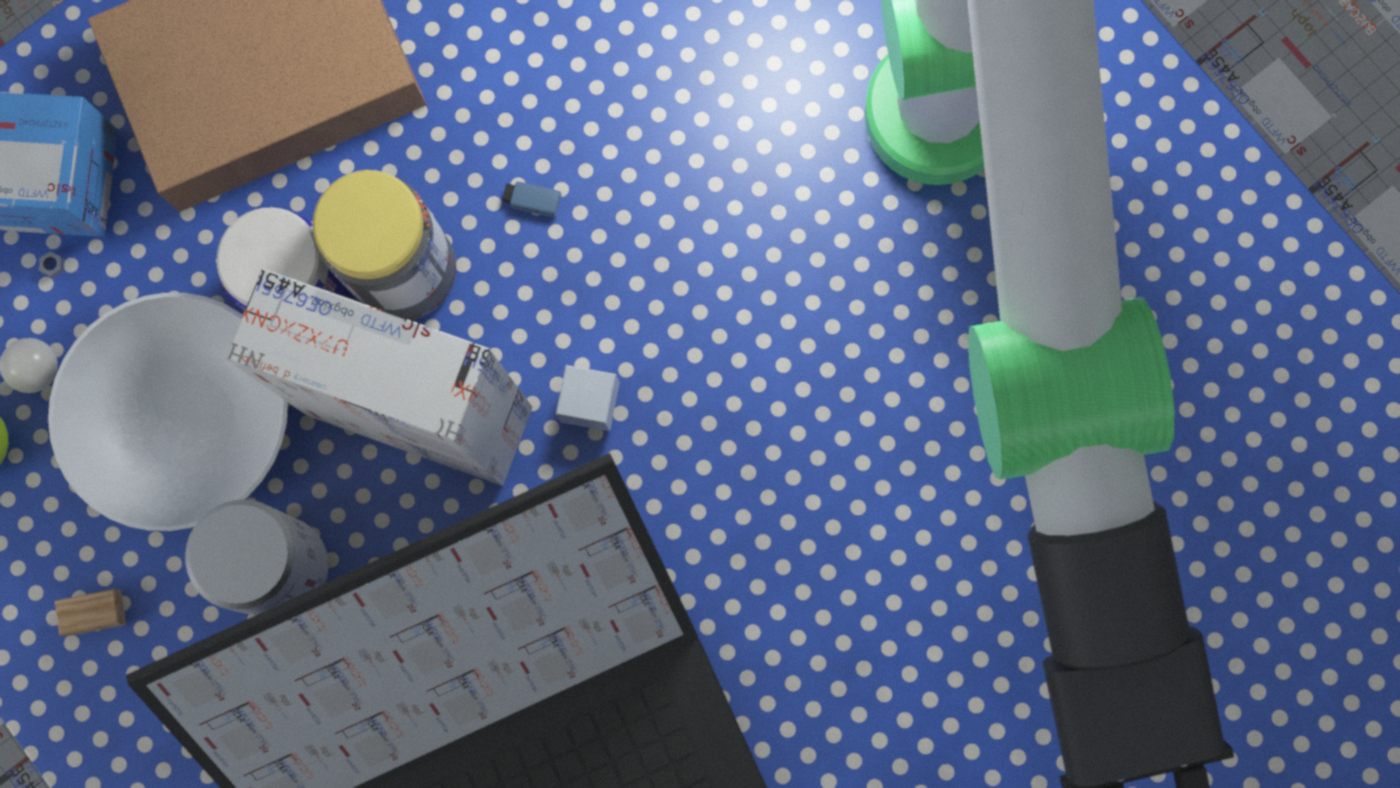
Give your best guess for how wide the block near (587, 398) is. Report lengths in meters. Format: JSON
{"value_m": 0.04}

Is the width of the jar near (384, 244) above 0.1 m? Format: JSON
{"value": false}

